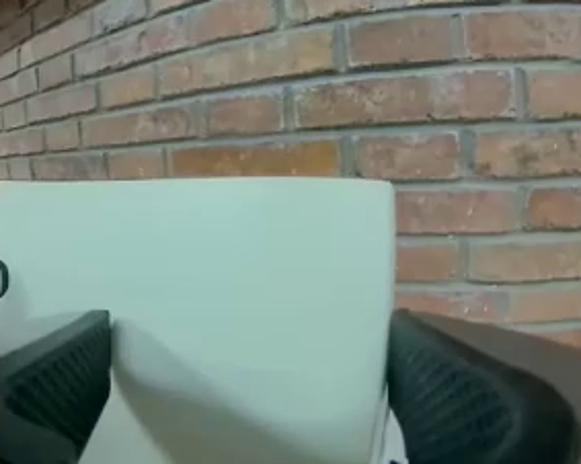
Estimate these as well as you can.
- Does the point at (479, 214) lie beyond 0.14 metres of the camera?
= yes
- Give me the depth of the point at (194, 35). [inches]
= 12.5
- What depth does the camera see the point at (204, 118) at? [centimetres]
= 35.6
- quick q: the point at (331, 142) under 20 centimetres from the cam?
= no
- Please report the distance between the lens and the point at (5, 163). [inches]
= 20.8
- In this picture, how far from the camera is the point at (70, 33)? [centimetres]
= 35.9
